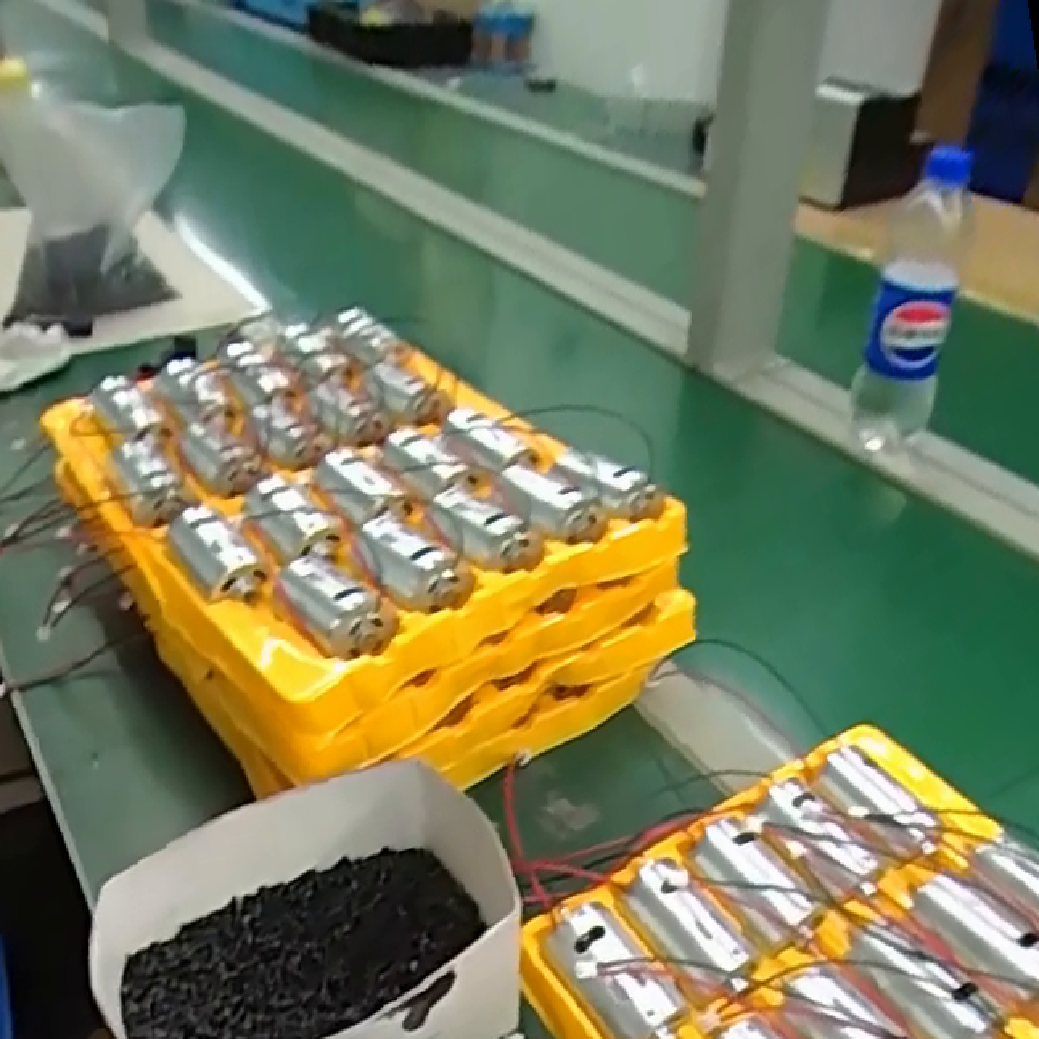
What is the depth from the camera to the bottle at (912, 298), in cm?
81.8
